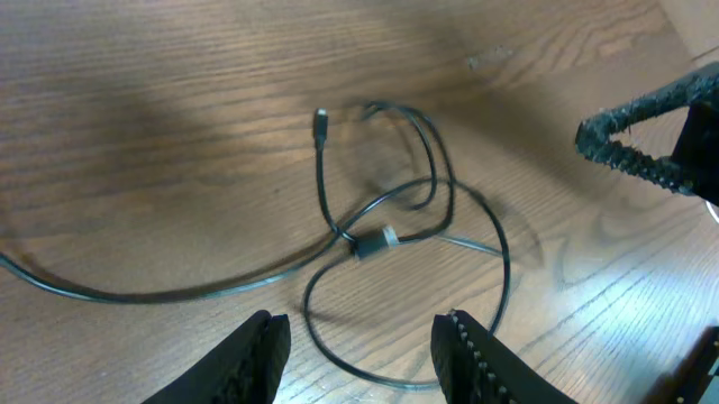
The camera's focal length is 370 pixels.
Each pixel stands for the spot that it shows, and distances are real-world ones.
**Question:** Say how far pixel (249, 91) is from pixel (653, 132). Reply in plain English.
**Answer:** That's roughly 22.4 inches.

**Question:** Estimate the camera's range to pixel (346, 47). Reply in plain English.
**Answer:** I'd say 13.6 inches.

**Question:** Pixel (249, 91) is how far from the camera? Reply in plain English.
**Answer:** 11.6 inches.

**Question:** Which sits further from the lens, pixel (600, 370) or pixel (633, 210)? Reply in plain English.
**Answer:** Pixel (633, 210), I'd say.

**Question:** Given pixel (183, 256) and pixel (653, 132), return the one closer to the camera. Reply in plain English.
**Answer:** Going with pixel (183, 256).

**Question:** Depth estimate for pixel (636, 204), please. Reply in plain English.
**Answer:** I'd estimate 18.5 inches.

